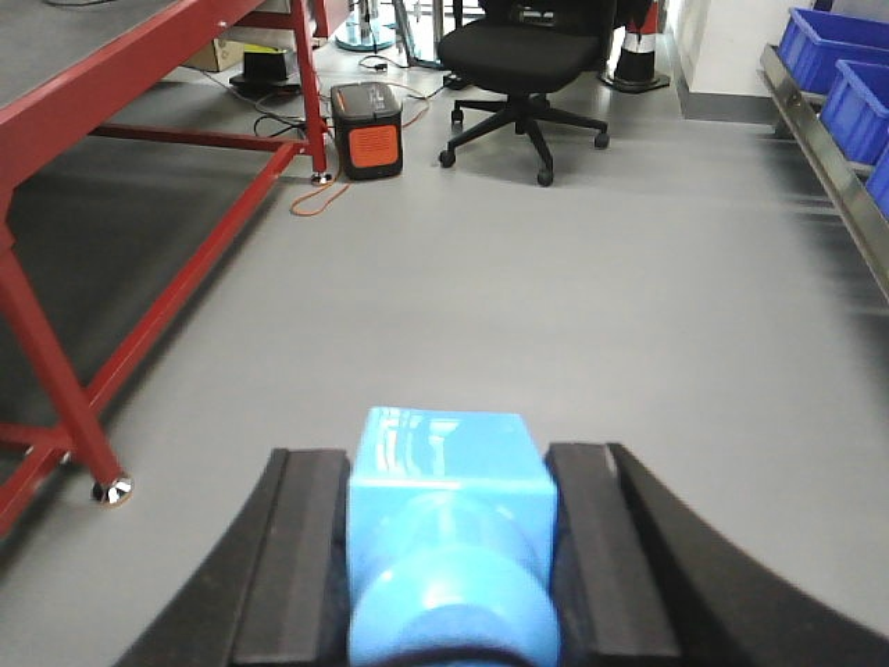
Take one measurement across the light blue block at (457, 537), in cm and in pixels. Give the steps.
Real span ≈ 2.9 cm
Endpoints: (347, 537), (553, 537)
Apparent span = 553 − 347 = 206 px
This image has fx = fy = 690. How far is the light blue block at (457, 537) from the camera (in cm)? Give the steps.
Distance = focal length × real span ÷ apparent span = 690 × 2.9 ÷ 206 = 9.7 cm
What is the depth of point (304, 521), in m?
0.094
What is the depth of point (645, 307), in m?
1.876
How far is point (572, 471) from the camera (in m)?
0.102
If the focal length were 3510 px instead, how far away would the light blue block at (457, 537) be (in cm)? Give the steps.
Distance = focal length × real span ÷ apparent span = 3510 × 2.9 ÷ 206 = 49.4 cm
